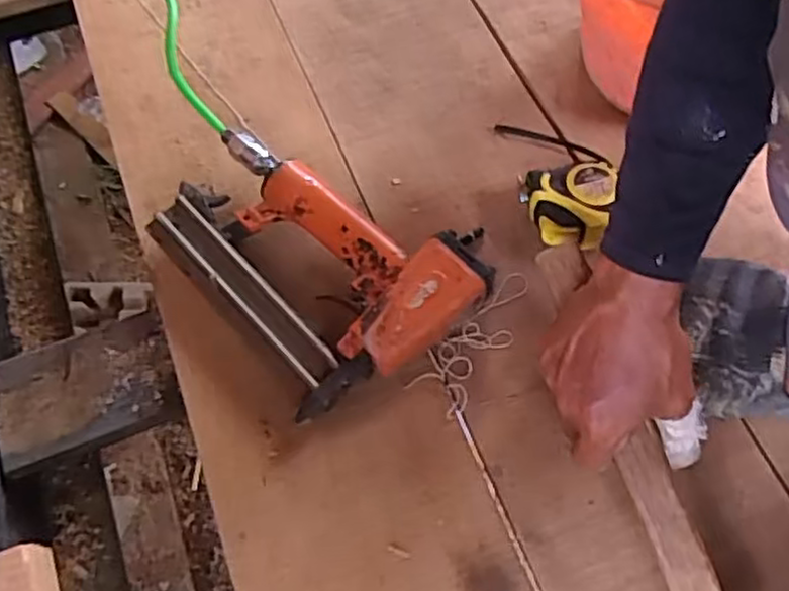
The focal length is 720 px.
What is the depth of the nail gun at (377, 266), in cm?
57.5
